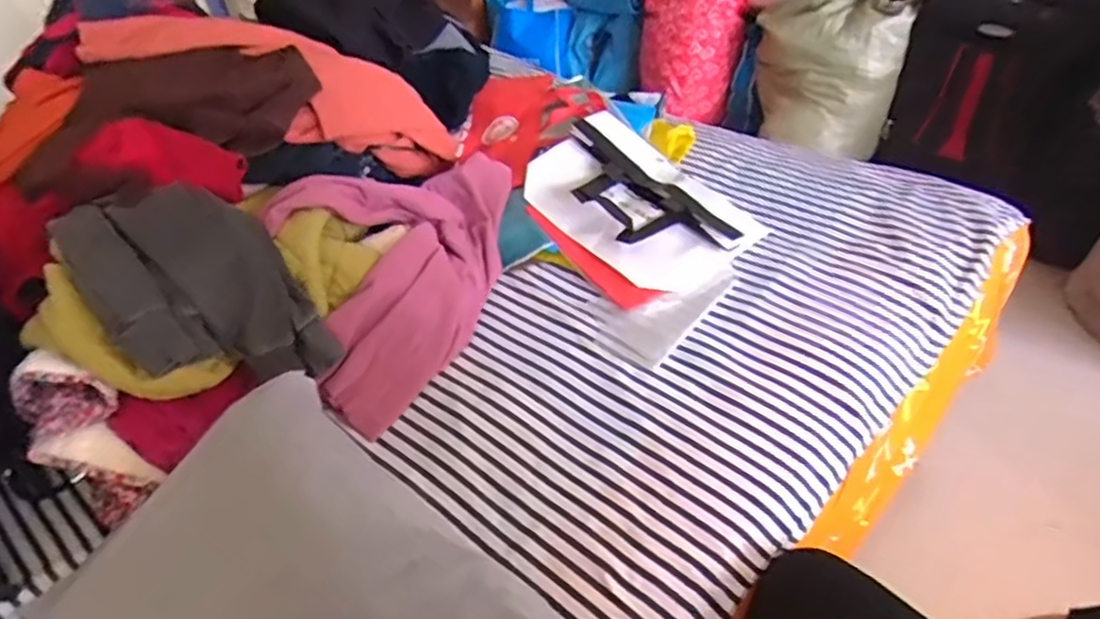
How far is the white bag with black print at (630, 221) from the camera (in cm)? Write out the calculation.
Edge pixels: (559, 142), (708, 280)
Real size ~ 30.8 cm
Apparent size = sqrt((708 - 559)**2 + (280 - 142)**2) = 203 px
Focal length ~ 690 px
Distance = focal length * real size / apparent size = 690 * 30.8 / 203 = 104.7 cm
